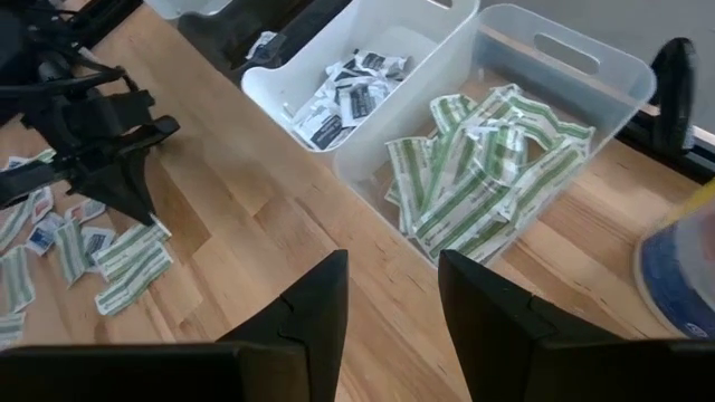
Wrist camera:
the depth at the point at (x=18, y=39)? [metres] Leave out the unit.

0.278

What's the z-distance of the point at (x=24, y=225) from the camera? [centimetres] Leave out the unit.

46.3

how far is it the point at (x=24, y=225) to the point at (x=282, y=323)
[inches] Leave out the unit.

23.0

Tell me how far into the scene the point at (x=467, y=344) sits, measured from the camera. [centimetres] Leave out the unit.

8.4

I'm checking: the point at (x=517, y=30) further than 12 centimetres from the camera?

yes

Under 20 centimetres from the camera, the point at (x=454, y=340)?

yes

